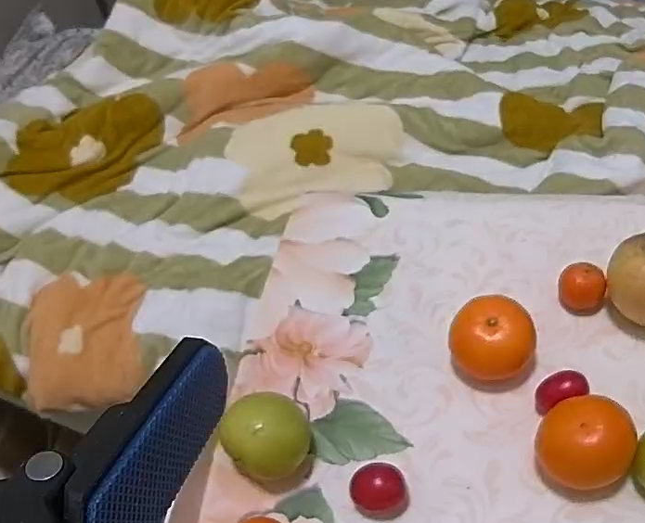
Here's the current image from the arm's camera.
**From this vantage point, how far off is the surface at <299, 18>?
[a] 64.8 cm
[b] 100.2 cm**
b

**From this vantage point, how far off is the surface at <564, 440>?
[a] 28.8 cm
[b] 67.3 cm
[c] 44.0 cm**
a

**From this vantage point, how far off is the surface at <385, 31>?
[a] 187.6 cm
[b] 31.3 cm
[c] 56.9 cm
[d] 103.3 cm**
d

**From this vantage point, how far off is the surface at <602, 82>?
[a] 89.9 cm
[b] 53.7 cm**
a

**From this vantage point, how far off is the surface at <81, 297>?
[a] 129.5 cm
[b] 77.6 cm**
b

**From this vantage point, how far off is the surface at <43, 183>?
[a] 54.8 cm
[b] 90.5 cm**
b

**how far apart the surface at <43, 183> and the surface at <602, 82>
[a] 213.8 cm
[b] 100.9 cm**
b

